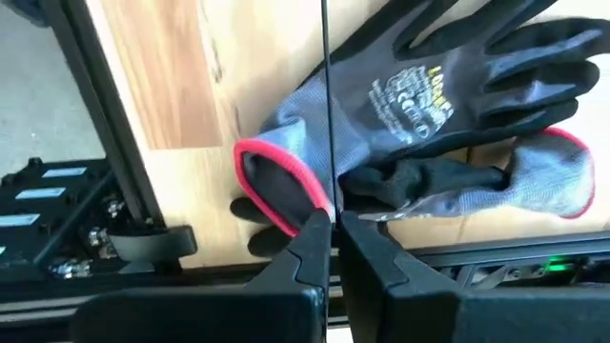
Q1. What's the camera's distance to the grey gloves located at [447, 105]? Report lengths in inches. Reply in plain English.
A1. The camera depth at the grey gloves located at [447, 105] is 7.0 inches.

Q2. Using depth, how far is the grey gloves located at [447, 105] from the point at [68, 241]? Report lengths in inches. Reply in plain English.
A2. A straight line from the grey gloves located at [447, 105] to the point at [68, 241] would be 13.3 inches long.

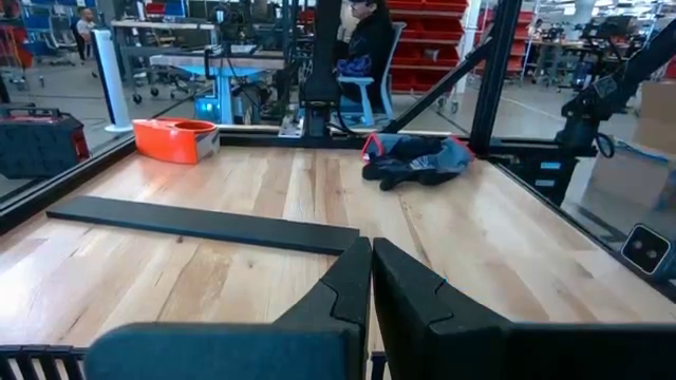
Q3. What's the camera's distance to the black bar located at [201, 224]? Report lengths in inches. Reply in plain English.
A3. The camera depth at the black bar located at [201, 224] is 17.0 inches.

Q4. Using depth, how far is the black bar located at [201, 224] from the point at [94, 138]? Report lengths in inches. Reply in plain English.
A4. A straight line from the black bar located at [201, 224] to the point at [94, 138] would be 130.1 inches long.

